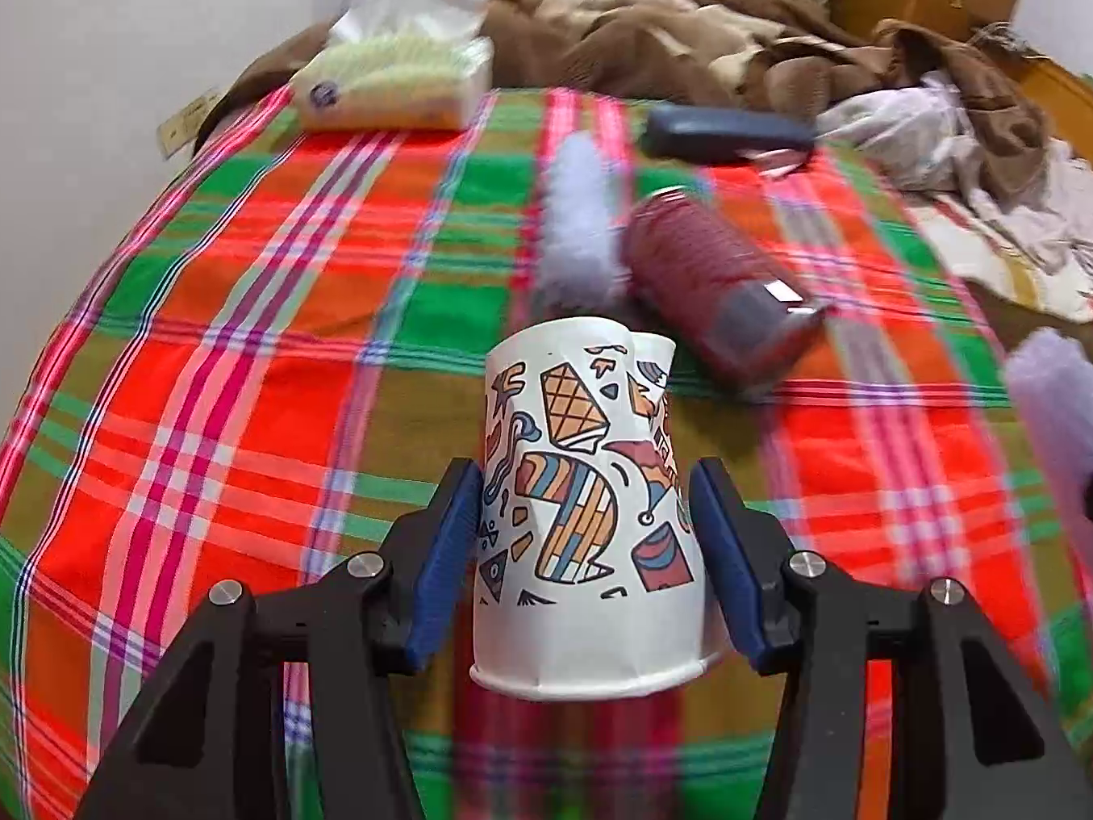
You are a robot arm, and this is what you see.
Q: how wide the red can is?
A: ~0.046 m
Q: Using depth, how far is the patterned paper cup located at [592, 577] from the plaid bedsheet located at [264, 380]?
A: ~0.157 m
